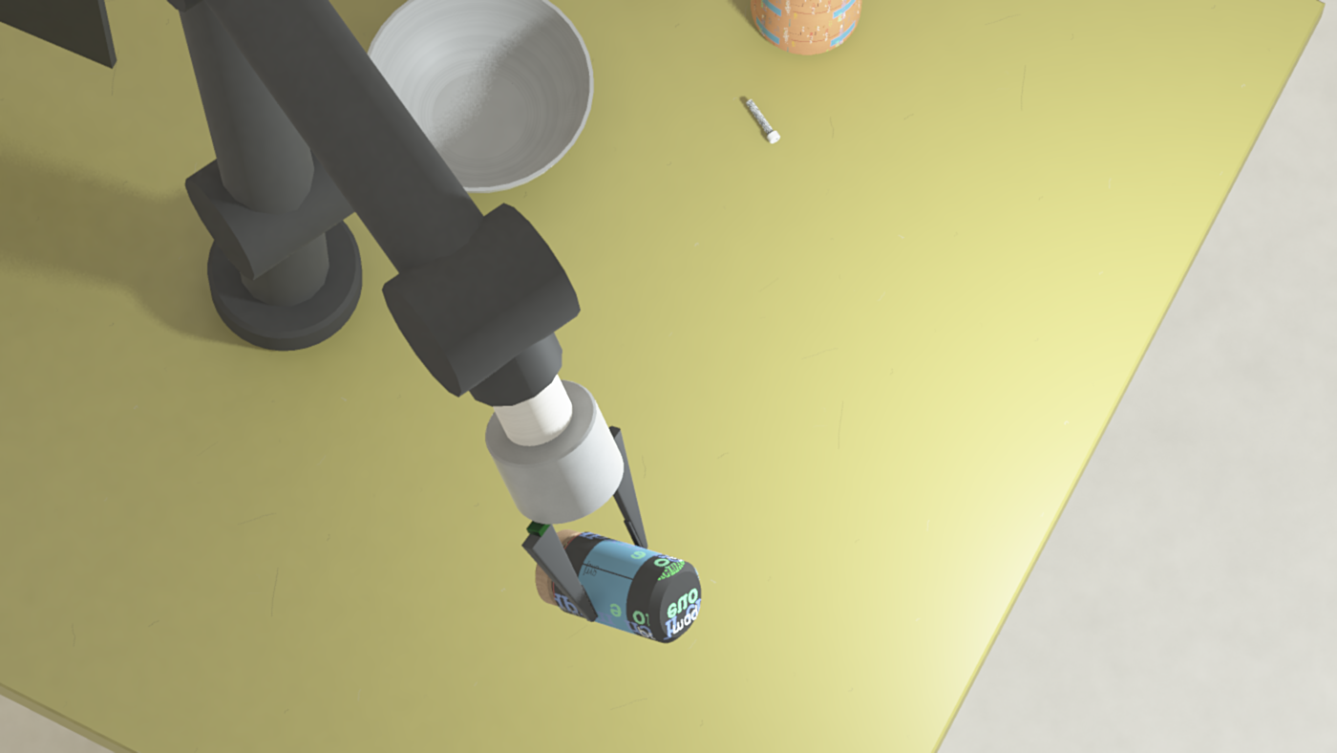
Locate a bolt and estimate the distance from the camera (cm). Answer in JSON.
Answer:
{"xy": [763, 122], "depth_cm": 433.5}

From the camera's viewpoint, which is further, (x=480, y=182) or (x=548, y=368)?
(x=480, y=182)

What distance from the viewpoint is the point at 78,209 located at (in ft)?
14.142

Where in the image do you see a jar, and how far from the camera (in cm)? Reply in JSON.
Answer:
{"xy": [627, 586], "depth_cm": 384.4}

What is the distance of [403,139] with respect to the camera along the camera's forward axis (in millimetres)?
3672

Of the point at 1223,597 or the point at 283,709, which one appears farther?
the point at 1223,597

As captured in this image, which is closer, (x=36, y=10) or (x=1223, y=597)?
(x=36, y=10)

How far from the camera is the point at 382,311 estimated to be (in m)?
4.281

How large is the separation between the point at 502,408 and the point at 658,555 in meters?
0.203

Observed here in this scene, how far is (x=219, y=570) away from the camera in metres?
4.202

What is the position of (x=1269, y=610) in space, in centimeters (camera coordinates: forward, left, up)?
(504.4, -56.1, -21.8)

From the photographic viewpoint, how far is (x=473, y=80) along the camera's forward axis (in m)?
4.350

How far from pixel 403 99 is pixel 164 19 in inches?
8.28

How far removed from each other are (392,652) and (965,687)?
17.47 inches

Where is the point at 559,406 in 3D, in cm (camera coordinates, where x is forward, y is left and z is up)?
(373.5, 7.6, -2.1)

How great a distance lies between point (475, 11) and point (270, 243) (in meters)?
0.349

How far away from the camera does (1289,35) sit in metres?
4.375

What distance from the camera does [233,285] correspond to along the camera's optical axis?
4.251m

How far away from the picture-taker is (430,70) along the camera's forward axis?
4.346 meters
